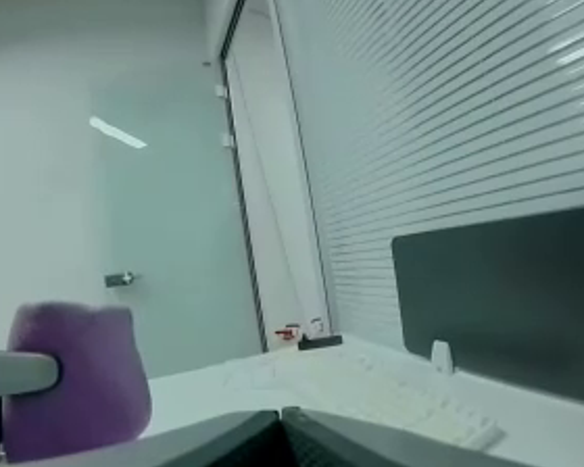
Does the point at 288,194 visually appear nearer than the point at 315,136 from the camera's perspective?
No

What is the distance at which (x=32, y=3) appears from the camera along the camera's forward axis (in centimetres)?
171.3

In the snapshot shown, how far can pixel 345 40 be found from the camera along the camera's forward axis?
750 mm

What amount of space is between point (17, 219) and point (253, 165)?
1.597 m

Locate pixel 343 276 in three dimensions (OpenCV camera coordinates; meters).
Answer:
(0.148, 0.122, 0.897)

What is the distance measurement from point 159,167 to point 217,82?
68.8cm

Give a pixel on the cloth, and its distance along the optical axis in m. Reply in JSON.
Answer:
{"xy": [80, 378], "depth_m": 0.177}

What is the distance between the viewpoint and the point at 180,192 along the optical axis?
72.62 inches

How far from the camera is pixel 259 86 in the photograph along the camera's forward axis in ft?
7.310

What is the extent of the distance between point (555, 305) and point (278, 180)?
1.991m

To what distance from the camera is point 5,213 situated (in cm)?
155.0

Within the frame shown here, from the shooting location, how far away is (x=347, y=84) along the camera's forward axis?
0.770 meters

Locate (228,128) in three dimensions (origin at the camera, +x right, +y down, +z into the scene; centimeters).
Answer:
(-39.7, -67.1, 193.5)

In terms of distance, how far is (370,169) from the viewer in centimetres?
73.3

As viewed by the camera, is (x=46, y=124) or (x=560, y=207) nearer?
(x=560, y=207)

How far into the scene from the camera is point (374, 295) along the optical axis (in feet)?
2.518

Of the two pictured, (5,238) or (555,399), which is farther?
(5,238)

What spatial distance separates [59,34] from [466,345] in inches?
111.85
